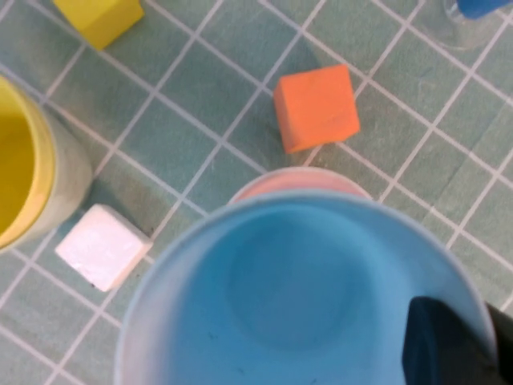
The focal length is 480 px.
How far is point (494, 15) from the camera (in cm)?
28.9
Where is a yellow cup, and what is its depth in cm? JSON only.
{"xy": [45, 168], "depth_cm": 18.1}
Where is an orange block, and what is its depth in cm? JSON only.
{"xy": [314, 100], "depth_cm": 24.5}
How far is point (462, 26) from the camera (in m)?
0.286
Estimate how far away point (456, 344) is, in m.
0.090
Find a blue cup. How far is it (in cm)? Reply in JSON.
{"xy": [289, 289], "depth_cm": 17.1}
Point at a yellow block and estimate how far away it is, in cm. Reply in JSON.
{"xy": [100, 20], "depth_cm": 24.5}
